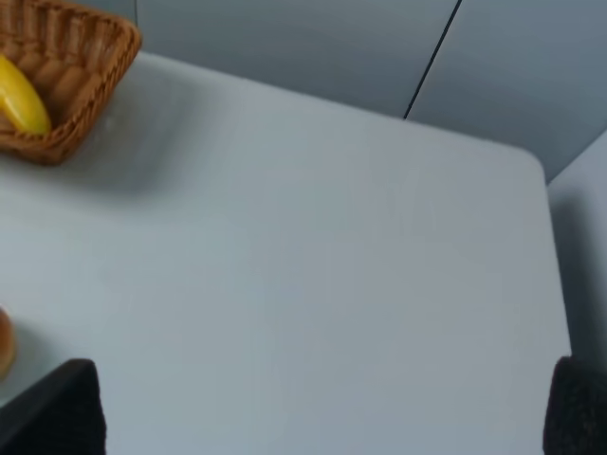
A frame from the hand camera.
Out of the point at (156, 347) and the point at (446, 280), which one is the farther away? -> the point at (446, 280)
How far does the point at (562, 185) lie from the point of view of this shot? -> 80.4 centimeters
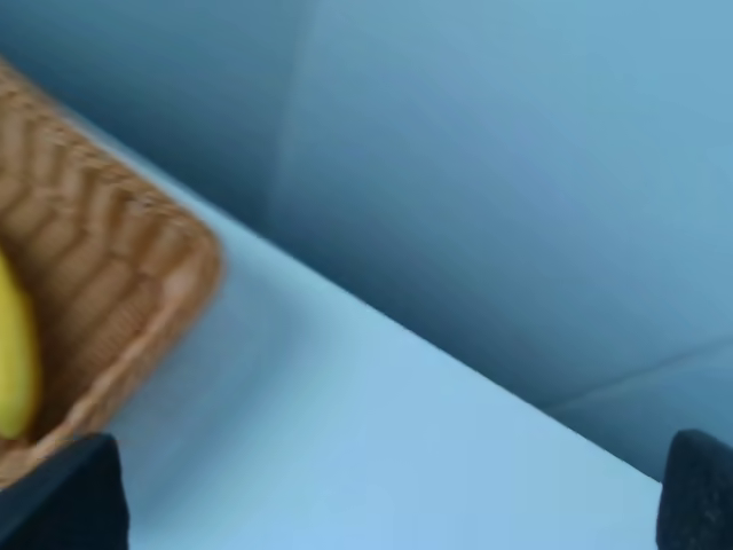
Out of the point at (639, 295) and the point at (173, 89), which one is the farther away? -> the point at (173, 89)
How far does the point at (575, 149) lie from the point of view of this shot? -> 45.4 centimeters
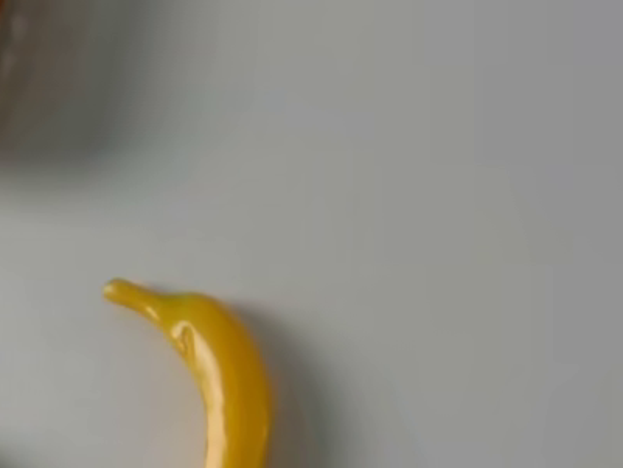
How far does the point at (212, 42) lie from the point of view of this shot? -> 54.2 centimeters
